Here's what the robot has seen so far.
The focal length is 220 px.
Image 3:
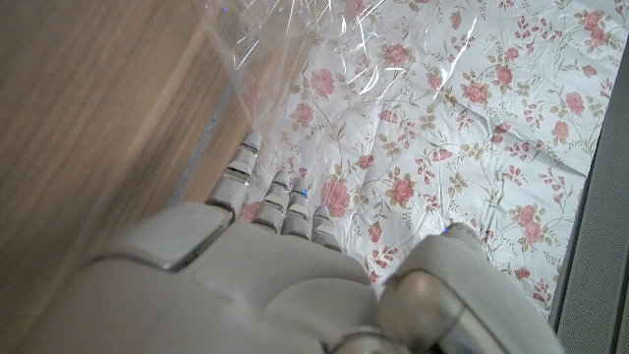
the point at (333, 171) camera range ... 56.0cm
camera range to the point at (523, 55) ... 62.9cm
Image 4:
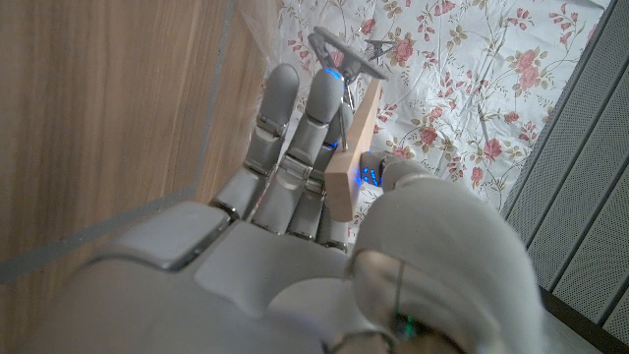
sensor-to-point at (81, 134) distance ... 19.2cm
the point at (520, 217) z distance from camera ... 138.1cm
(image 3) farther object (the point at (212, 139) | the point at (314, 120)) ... the point at (314, 120)
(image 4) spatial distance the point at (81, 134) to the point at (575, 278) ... 172.9cm
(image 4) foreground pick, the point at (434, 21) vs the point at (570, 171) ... the point at (434, 21)
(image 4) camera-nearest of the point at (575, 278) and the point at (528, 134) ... the point at (528, 134)
